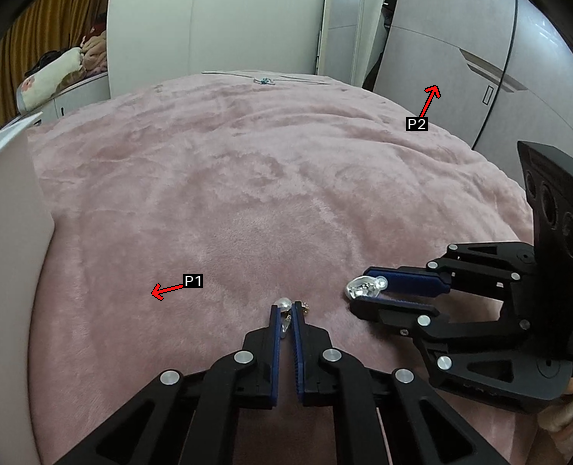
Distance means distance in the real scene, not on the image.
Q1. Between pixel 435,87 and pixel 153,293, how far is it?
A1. 1.801 m

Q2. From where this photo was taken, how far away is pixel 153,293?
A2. 0.114 m

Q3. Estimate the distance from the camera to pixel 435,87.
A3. 1.124 m

